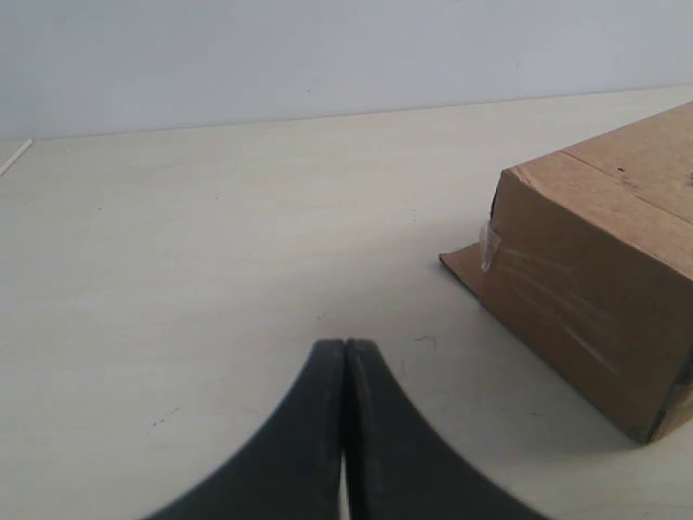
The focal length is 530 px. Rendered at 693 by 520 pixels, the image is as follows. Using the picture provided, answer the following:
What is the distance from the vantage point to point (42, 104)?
2.110 ft

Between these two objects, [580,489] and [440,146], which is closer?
[580,489]

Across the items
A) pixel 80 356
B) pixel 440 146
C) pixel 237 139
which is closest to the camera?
pixel 80 356

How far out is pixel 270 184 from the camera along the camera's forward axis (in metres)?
0.539

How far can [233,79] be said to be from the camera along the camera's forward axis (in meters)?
0.637

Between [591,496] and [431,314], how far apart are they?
0.144 metres

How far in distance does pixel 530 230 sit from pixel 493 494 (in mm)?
262

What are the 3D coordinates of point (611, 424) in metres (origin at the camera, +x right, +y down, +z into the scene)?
(0.145, 0.102, 0.293)

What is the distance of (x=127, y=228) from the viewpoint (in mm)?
490

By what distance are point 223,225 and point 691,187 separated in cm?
35.4

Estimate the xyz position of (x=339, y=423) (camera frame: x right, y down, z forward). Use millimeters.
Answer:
(-1, 30, 87)

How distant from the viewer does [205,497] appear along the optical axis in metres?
0.061

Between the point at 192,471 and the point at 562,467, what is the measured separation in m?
0.193

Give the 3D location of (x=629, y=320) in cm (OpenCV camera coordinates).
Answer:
(13.8, 4.1, 26.1)

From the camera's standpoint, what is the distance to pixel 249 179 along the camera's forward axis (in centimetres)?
55.2

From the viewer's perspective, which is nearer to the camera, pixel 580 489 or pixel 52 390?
pixel 580 489

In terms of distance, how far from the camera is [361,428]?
82 mm

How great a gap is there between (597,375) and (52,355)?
0.342 meters

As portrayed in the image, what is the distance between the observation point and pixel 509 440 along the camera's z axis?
11.40 inches

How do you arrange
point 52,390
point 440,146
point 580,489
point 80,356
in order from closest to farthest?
1. point 580,489
2. point 52,390
3. point 80,356
4. point 440,146

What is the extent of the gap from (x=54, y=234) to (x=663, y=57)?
70.6 centimetres

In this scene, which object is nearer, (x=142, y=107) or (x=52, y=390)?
(x=52, y=390)

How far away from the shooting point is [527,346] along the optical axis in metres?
0.341
